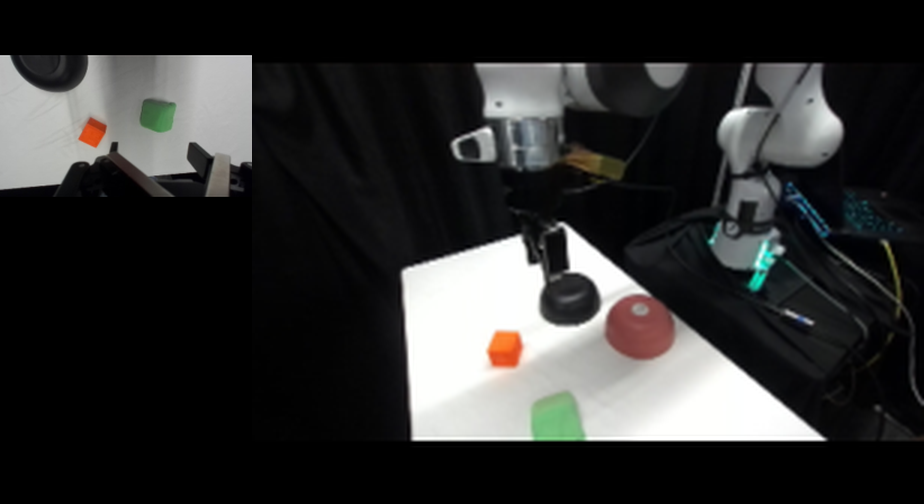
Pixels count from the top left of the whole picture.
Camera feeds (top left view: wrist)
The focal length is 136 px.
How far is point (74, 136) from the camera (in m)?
0.421
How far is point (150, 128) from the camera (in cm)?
39.1
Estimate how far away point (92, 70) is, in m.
0.361
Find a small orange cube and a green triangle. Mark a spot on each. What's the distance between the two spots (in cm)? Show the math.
Small orange cube: pixel (92, 132), depth ≈ 36.9 cm
Green triangle: pixel (158, 114), depth ≈ 37.0 cm
Gap across the image ≈ 18.4 cm
Depth gap = 37.0 - 36.9 = 0.1 cm
Distance = √(gap across the image² + depth gap²) = √(18.4² + 0.1²) = 18.4 cm
